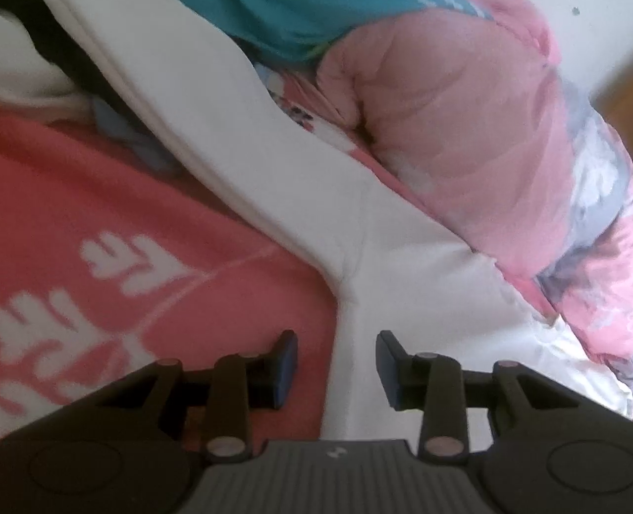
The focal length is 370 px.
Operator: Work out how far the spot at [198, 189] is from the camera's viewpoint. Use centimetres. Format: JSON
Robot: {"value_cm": 18.7}
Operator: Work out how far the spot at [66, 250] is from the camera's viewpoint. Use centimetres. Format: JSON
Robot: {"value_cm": 11.6}
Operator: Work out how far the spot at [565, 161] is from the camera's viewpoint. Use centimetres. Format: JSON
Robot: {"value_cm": 36.0}
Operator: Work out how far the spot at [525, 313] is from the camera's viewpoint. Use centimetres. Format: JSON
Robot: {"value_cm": 38.5}
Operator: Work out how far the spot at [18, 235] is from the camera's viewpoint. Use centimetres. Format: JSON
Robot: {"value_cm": 10.3}
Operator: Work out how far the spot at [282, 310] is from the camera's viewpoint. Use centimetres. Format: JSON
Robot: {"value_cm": 17.3}
